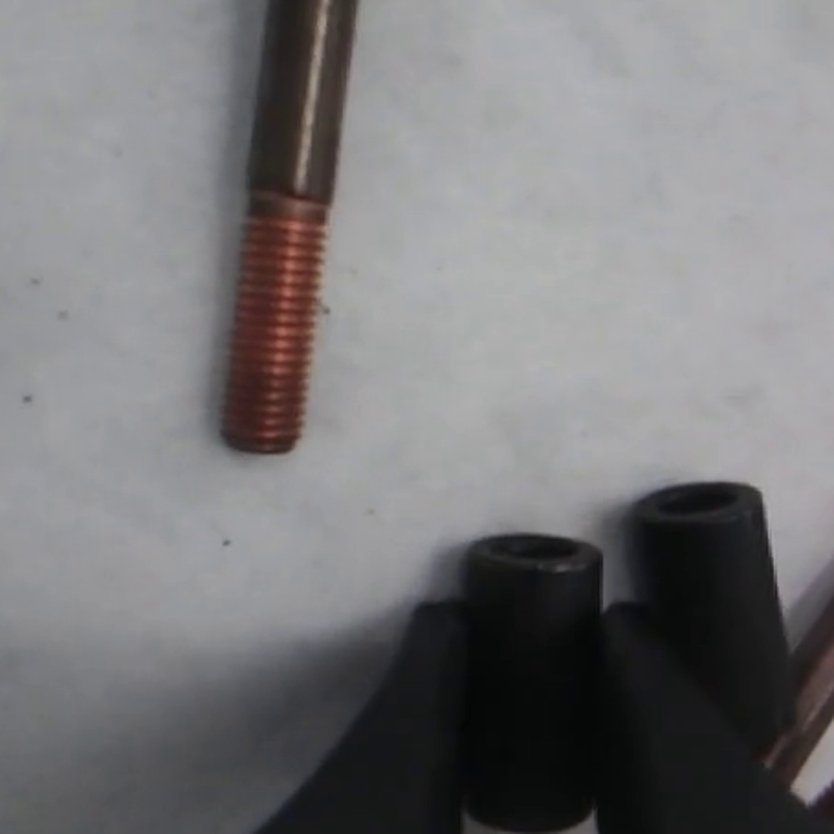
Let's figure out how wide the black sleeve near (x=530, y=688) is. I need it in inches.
0.5in
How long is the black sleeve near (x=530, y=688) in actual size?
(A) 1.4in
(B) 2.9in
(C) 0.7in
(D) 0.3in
(A)
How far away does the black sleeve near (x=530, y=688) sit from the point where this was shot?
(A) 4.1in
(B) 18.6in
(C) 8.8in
(A)
